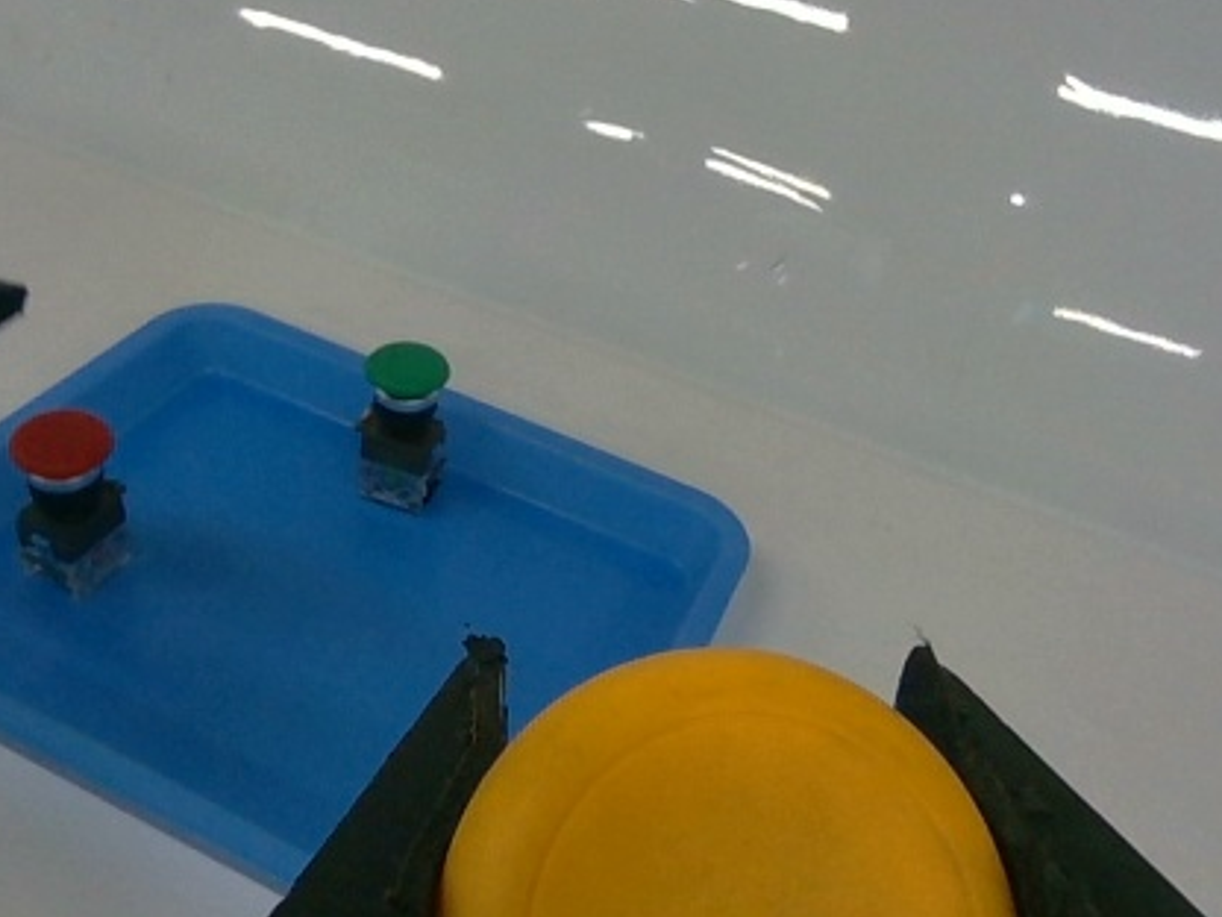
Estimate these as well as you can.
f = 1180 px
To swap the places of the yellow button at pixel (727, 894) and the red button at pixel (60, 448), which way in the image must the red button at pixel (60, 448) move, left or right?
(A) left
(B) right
B

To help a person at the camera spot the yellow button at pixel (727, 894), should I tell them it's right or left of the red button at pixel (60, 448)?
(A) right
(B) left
A

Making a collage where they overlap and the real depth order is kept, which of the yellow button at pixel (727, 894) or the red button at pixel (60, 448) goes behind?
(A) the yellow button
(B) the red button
B

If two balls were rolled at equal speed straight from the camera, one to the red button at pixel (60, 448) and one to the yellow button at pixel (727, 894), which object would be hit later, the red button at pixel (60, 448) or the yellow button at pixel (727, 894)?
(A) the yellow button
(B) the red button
B

